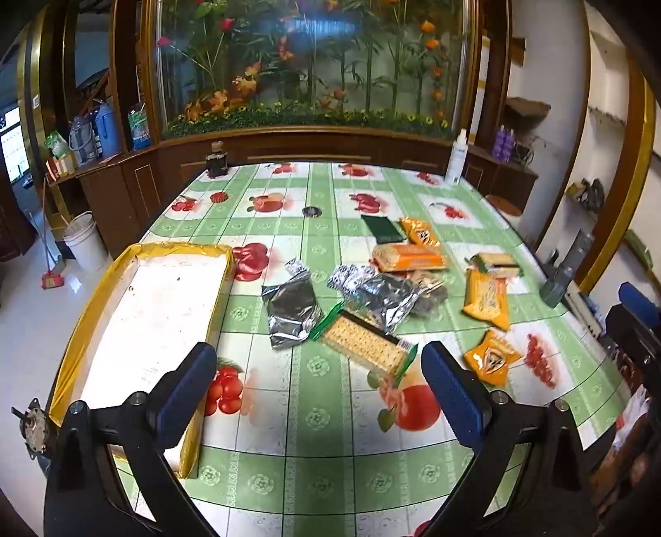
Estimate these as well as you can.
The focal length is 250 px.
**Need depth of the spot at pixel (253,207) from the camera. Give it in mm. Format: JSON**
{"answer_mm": 492}

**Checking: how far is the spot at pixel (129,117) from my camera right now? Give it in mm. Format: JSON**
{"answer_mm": 970}

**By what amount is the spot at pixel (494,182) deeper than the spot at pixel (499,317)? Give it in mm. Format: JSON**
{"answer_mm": 907}

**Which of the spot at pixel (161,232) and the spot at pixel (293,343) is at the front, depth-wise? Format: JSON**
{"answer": "spot at pixel (293,343)"}

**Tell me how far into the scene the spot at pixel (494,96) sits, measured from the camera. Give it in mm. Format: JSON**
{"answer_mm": 1010}

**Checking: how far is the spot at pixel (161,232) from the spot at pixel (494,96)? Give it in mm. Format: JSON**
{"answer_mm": 1826}

